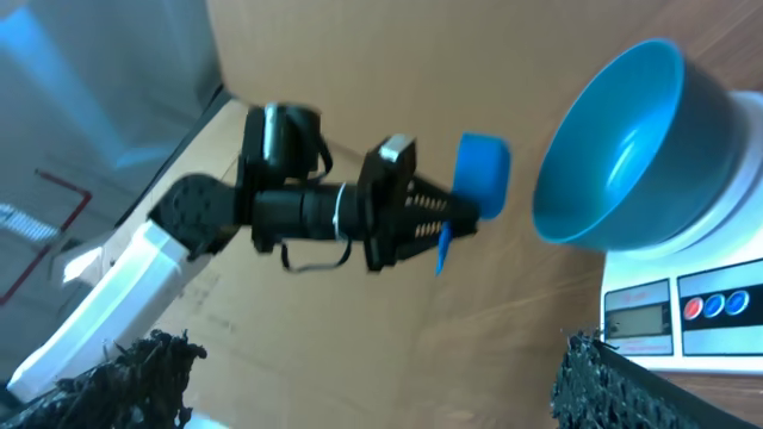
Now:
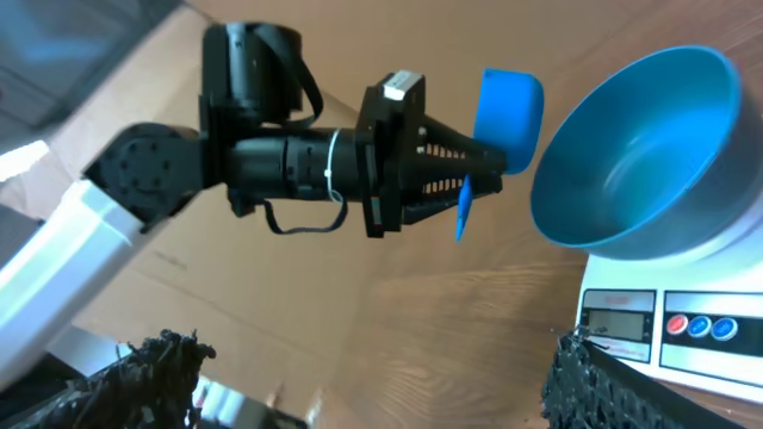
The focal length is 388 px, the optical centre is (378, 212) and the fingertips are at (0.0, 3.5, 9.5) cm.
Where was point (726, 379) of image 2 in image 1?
[751, 354]
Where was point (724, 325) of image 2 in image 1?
[736, 299]
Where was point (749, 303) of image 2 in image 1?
[756, 270]
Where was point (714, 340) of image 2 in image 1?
[730, 316]
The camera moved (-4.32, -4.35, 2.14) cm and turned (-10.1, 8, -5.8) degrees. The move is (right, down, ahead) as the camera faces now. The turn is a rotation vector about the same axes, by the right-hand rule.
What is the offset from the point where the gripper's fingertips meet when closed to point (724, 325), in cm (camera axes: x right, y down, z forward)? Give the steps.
In image 1: (736, 299)
Lens distortion: small
Corrected for the turn = (736, 299) rotated by (10.1, -8, 5.8) degrees = (633, 252)
Disparity in x = 633 - 724 = -91 px
Pixels from centre = 633 - 378 = 255 px
Depth = (focal length * move right - pixels from centre * move ahead) / disparity = (388 * (-4.32) - 255 * 2.14) / (-91) = (-1676.16 - 545.7) / (-91) = -2221.86 / (-91) = 24.4 cm
Right of the camera ≈ 22.0 cm
Down from the camera ≈ 7.3 cm
Offset = (right, down, depth) - fingertips = (22.0, 7.3, 24.4) - (0.0, 3.5, 9.5) = (22.0, 3.8, 14.9) cm
Would closing now pinch that exact spot? no
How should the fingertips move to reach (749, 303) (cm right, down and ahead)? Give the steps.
In image 1: (756, 270)
Lens distortion: small
Corrected for the turn = (756, 270) rotated by (10.1, -8, 5.8) degrees = (654, 229)
Disparity in x = 654 - 749 = -95 px
Pixels from centre = 654 - 378 = 276 px
Depth = (focal length * move right - pixels from centre * move ahead) / disparity = (388 * (-4.32) - 276 * 2.14) / (-95) = (-1676.16 - 590.64) / (-95) = -2266.8 / (-95) = 23.9 cm
Right of the camera ≈ 23.1 cm
Down from the camera ≈ 5.7 cm
Offset = (right, down, depth) - fingertips = (23.1, 5.7, 23.9) - (0.0, 3.5, 9.5) = (23.1, 2.2, 14.4) cm
Would closing now pinch that exact spot? no
